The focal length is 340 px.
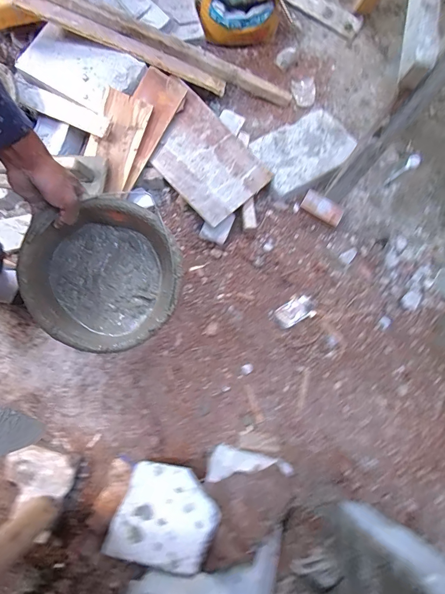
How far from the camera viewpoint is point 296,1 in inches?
47.70

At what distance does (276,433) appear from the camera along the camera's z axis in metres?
0.930

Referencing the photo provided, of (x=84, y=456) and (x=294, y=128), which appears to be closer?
(x=84, y=456)

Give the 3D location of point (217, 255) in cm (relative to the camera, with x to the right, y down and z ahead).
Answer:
(-1.4, -12.3, 102.0)

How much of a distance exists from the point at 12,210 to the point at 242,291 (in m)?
0.688

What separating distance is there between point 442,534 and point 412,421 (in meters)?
0.264

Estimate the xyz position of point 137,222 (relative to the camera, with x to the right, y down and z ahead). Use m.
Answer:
(-0.145, -0.128, 0.582)

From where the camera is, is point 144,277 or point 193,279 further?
point 193,279

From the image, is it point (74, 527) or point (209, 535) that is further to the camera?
point (74, 527)

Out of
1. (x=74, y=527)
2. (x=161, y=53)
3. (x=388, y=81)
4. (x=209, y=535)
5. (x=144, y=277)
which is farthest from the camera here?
(x=388, y=81)

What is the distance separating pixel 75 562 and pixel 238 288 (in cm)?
82.8

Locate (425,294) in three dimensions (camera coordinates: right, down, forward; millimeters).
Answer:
(597, -7, 1004)

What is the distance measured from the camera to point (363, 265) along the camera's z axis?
102.8 centimetres

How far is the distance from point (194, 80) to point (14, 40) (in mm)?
583

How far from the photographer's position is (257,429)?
3.062 feet

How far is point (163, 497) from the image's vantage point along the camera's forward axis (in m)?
0.806

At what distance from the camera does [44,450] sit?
851mm

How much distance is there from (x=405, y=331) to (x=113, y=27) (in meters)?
1.184

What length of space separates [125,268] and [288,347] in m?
0.540

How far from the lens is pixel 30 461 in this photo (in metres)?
0.842

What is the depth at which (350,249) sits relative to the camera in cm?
103.5

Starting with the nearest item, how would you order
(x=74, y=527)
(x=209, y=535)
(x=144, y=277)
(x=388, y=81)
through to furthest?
(x=144, y=277)
(x=209, y=535)
(x=74, y=527)
(x=388, y=81)

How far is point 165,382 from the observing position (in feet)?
3.109
